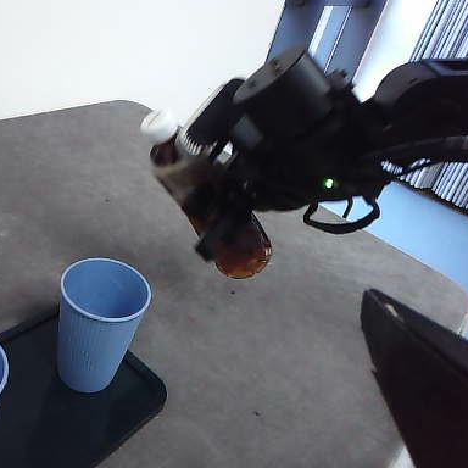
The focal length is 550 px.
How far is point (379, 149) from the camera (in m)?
0.406
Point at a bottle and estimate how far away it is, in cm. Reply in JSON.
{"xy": [182, 168], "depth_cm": 49.5}
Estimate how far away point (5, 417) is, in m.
0.493
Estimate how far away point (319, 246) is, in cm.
91.5
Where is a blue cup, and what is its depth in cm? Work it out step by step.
Location: (106, 296)
Endpoints: (99, 390), (107, 259)
Apparent size = √((107 − 99)² + (390 − 259)²) = 131 px
True size ≈ 12.6 cm
Depth = focal length × true size / apparent size = 550 × 12.6 / 131 = 52.9 cm
